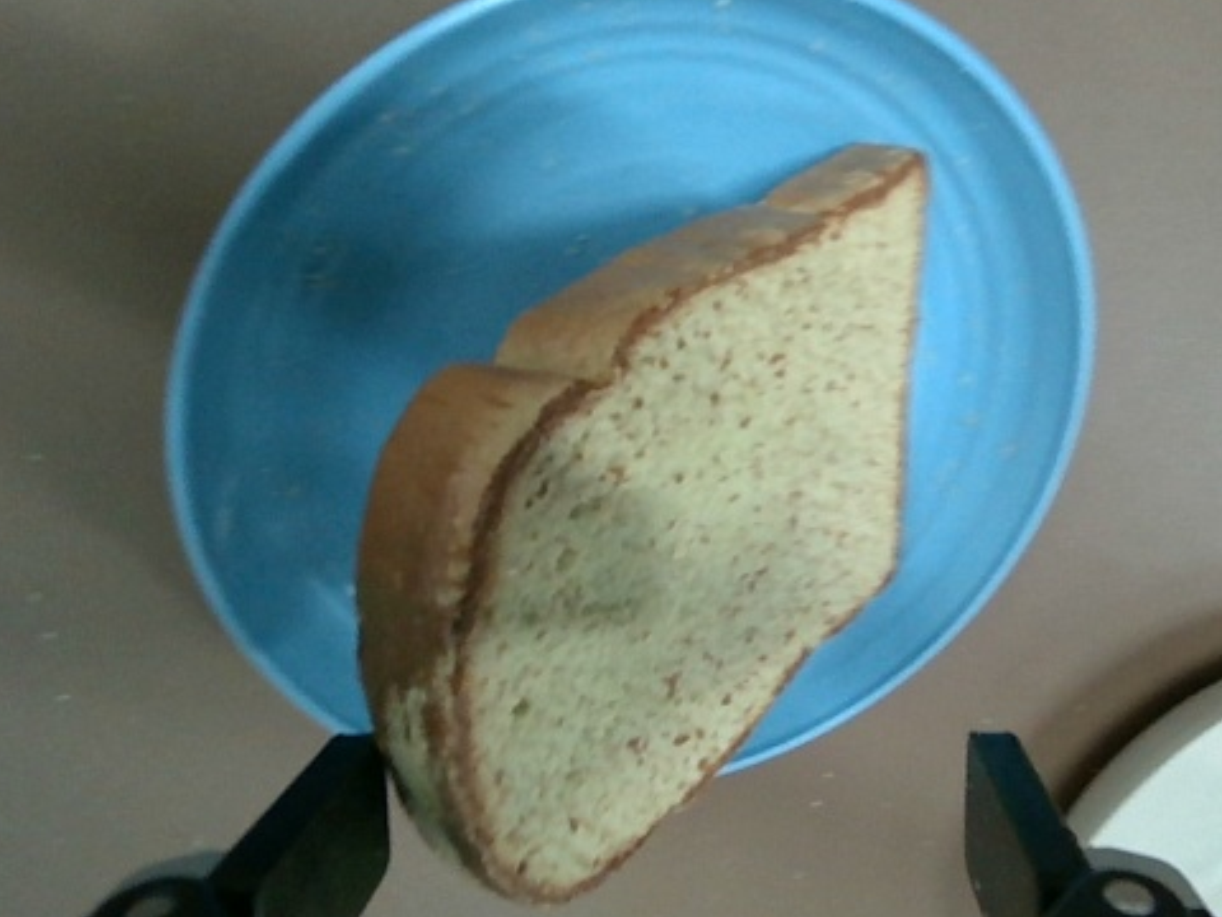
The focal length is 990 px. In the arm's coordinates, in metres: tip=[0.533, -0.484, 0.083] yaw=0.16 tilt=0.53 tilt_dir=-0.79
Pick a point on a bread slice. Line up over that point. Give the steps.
Bread slice: pixel (627, 515)
Where the gripper would land: (660, 701)
Gap right in the picture ≈ -0.003 m
Gap up in the picture ≈ 0.041 m
Picture right, in the arm's axes = (cos(yaw), sin(yaw)) = (cos(0.16), sin(0.16)) = (0.987, 0.159)
Picture up, in the arm's axes = (-sin(yaw), cos(yaw)) = (-0.159, 0.987)
Move = gap right × picture right + gap up × picture up = -0.003 × (0.987, 0.159) + 0.041 × (-0.159, 0.987) = (-0.009, 0.040) m
Goal = tip + move = (0.533, -0.484) + (-0.009, 0.040) = (0.524, -0.444) m
Distance to move = √((-0.009)² + 0.040²) = 0.041 m
Lined up already (within 0.02 m)? 0.041 ≥ 0.02, so no
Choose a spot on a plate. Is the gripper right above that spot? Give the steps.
Plate: pixel (594, 103)
Where the gripper would land: (660, 701)
Gap right in the picture ≈ 0.011 m, ignoring height (the point only appears left of the landing spot because of the viewpoint)
Gap up in the picture ≈ 0.087 m
Picture right, in the arm's axes = (cos(yaw), sin(yaw)) = (cos(0.16), sin(0.16)) = (0.987, 0.159)
Picture up, in the arm's axes = (-sin(yaw), cos(yaw)) = (-0.159, 0.987)
Move = gap right × picture right + gap up × picture up = 0.011 × (0.987, 0.159) + 0.087 × (-0.159, 0.987) = (-0.003, 0.088) m
Goal = tip + move = (0.533, -0.484) + (-0.003, 0.088) = (0.530, -0.396) m
Distance to move = √((-0.003)² + 0.088²) = 0.088 m
Lined up (within 0.02 m)? 0.088 ≥ 0.02, so no
